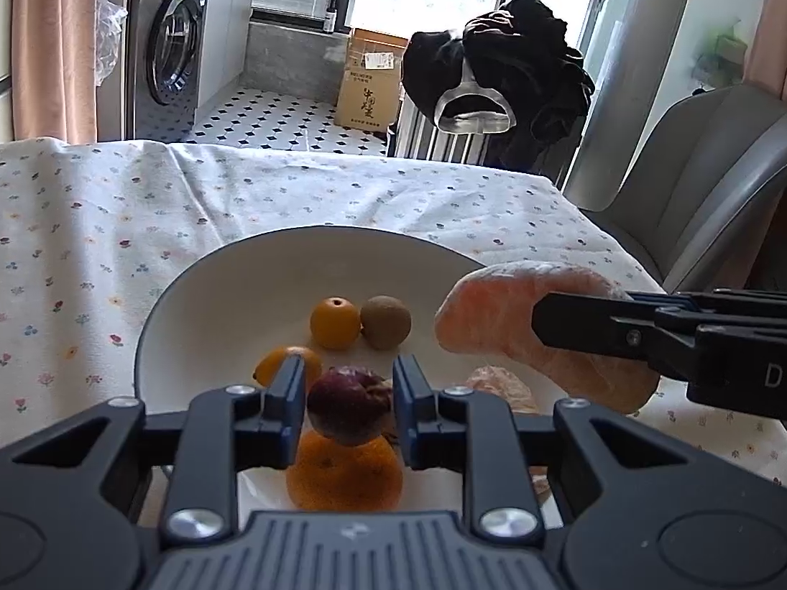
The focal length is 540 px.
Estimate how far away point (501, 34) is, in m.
1.11
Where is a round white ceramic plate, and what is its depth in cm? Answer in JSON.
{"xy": [215, 286], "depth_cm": 25.1}
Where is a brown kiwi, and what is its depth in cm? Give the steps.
Location: (387, 323)
Edge pixels: (386, 296), (386, 351)
Apparent size = 351 - 296 = 55 px
True size ≈ 2.9 cm
Distance = focal length * true size / apparent size = 540 * 2.9 / 55 = 28.5 cm
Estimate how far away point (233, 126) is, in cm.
224.2
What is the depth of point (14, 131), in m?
0.99
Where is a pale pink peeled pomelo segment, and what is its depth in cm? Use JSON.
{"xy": [503, 313], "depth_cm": 18.2}
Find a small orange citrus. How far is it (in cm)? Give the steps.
Location: (336, 323)
Edge pixels: (335, 297), (335, 351)
Apparent size = 351 - 297 = 54 px
True size ≈ 2.7 cm
Distance = focal length * true size / apparent size = 540 * 2.7 / 54 = 27.0 cm
